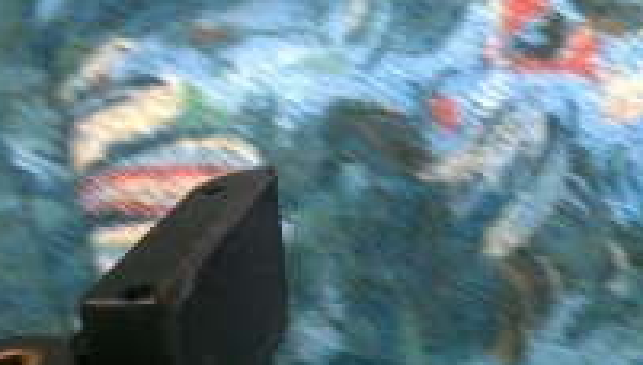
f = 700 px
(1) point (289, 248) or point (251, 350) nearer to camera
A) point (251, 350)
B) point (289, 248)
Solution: A) point (251, 350)
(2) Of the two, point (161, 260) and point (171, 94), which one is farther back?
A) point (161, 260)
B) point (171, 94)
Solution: B) point (171, 94)
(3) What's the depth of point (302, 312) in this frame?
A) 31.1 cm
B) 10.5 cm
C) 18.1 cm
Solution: B) 10.5 cm
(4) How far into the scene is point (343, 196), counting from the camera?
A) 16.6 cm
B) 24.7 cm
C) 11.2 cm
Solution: C) 11.2 cm
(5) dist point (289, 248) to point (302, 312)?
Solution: 1.1 cm.
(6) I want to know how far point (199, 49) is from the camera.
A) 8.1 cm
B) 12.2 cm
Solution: B) 12.2 cm
